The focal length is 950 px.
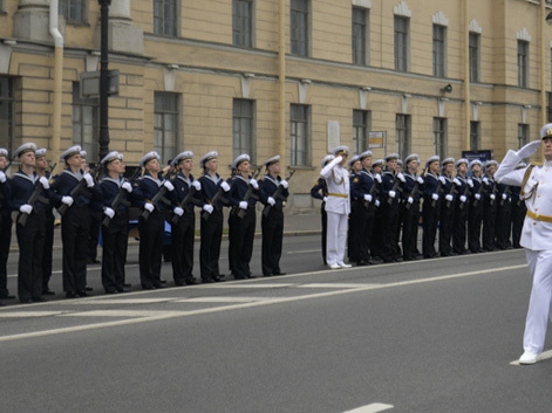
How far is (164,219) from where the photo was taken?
14305 millimetres

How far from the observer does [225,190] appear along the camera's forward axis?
15.3m

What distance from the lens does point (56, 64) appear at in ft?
83.3

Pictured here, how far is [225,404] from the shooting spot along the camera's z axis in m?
6.46

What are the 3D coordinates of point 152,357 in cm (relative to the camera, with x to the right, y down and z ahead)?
(-101, 126, 816)

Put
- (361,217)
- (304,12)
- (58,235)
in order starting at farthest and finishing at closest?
(304,12)
(58,235)
(361,217)

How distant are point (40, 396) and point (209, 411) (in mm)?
1298

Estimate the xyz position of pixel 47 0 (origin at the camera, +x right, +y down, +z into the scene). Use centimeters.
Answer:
(-606, -554, 2611)

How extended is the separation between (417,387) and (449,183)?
13.2 m

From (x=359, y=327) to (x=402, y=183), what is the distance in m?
9.49

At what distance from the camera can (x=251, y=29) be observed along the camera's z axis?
3221 cm

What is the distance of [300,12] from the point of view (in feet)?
112

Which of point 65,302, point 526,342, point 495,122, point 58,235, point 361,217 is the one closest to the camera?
point 526,342

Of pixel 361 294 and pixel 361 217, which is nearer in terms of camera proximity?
pixel 361 294

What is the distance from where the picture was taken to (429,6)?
39.7 m

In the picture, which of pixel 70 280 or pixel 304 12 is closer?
pixel 70 280

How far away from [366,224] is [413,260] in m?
1.35

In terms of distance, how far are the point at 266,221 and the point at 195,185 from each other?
5.48 feet

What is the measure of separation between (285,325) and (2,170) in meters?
4.96

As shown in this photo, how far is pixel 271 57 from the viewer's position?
32606mm

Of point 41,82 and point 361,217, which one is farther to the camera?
point 41,82

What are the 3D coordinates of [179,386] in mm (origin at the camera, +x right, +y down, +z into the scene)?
(-678, 1298, 7020)

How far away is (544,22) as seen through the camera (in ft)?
149
